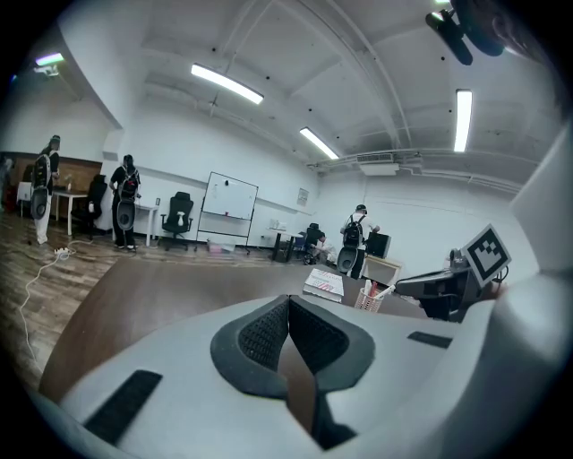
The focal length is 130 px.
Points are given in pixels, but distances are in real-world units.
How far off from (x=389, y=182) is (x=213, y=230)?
4735mm

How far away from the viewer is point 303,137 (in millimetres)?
3267

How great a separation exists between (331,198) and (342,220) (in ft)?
2.977

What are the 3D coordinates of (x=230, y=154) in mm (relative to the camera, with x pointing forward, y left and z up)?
(2921, 1402, 1810)

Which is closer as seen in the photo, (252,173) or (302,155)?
(252,173)

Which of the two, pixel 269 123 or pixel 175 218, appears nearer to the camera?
pixel 175 218

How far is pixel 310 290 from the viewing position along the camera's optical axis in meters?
0.548

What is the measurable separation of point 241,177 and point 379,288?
4355 millimetres

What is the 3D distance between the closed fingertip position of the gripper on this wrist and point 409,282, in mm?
206

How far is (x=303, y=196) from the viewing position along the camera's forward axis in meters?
4.569

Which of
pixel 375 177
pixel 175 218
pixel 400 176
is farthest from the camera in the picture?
pixel 375 177

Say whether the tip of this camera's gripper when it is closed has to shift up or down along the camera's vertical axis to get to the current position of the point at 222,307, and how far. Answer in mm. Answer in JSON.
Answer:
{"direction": "down", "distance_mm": 168}

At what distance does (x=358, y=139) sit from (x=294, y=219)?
3.019m

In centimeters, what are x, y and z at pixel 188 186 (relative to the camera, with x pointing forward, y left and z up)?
(254.6, 221.4, 95.2)

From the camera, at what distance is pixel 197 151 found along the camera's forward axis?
2.449 m

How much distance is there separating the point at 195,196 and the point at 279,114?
2697 millimetres

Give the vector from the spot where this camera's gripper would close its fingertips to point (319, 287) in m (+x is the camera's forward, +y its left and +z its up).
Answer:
(0.433, -0.124, -0.196)

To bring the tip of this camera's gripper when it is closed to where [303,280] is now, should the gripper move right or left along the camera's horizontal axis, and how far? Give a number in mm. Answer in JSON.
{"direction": "right", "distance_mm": 70}

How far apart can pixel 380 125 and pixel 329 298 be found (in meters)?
3.465

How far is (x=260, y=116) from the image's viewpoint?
2.675 m

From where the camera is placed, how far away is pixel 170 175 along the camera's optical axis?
226.1cm

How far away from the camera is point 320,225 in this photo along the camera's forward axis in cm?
461.8

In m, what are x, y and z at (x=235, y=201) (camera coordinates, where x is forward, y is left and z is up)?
(3.078, 1.266, 0.658)

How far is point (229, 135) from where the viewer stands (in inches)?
109.86

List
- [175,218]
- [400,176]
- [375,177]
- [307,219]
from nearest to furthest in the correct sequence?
1. [175,218]
2. [400,176]
3. [375,177]
4. [307,219]

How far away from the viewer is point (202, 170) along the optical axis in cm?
262.8
